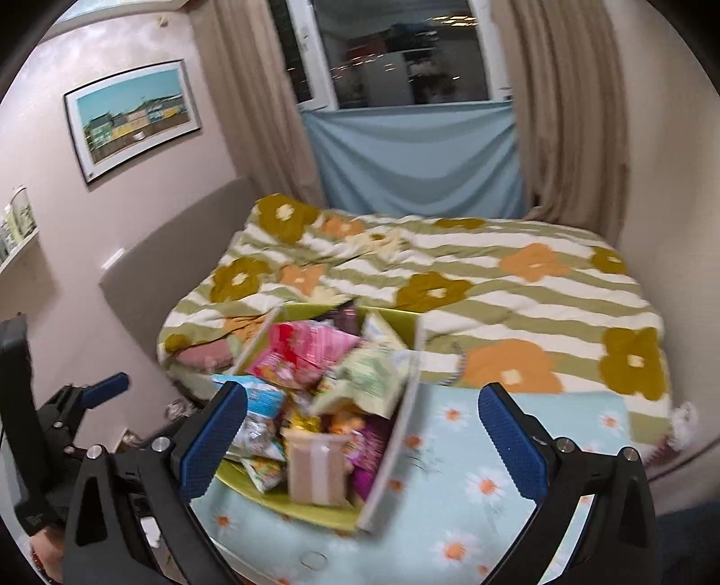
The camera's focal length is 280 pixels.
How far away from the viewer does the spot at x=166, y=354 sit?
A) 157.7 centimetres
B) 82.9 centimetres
B) 82.9 centimetres
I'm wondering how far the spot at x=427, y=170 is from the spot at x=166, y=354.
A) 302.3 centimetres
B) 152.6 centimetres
B) 152.6 centimetres
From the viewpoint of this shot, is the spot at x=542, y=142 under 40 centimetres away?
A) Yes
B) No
B) No
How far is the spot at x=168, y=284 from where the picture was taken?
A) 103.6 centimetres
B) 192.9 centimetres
A) 103.6 centimetres
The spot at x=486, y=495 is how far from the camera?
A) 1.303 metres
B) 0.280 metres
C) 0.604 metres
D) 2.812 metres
B) 0.280 metres
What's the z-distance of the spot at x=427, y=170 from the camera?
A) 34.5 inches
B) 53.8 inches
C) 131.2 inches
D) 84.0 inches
B) 53.8 inches
